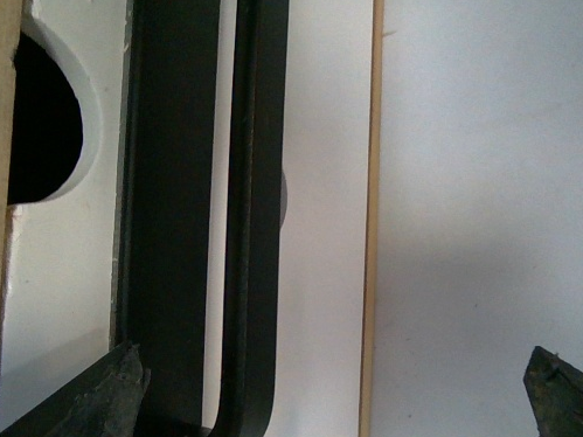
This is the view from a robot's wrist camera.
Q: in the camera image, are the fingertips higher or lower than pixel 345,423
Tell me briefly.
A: In the camera image, the fingertips appear higher than pixel 345,423.
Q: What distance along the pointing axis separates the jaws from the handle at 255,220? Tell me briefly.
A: 0.6 inches or so.
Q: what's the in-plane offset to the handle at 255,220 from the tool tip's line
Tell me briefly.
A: 0.6 inches to the left and 1.1 inches up.
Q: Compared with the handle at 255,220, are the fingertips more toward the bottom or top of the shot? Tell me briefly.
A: The fingertips are nearer the bottom of the shot than the handle at 255,220.
